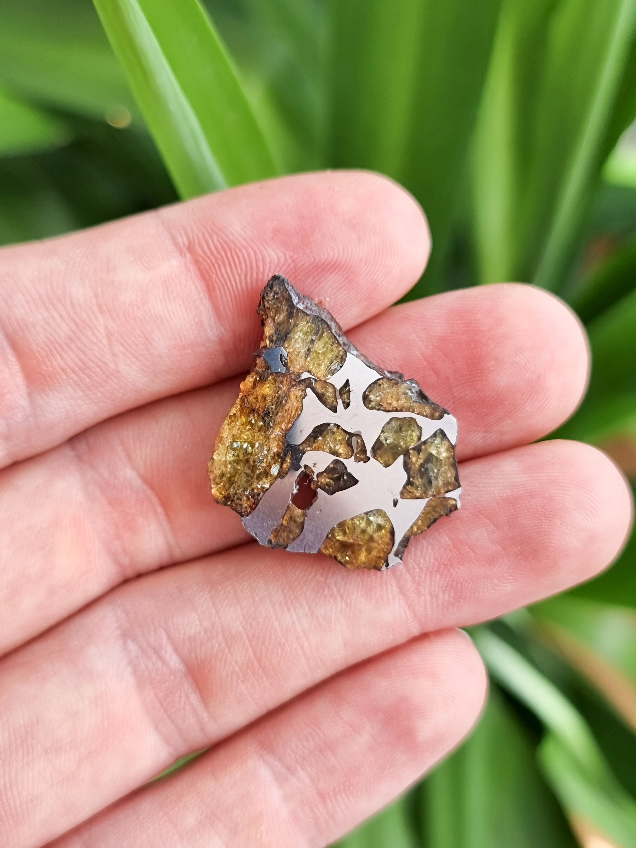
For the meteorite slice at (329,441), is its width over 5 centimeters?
No.
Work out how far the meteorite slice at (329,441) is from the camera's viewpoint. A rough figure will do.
16 centimeters, roughly.
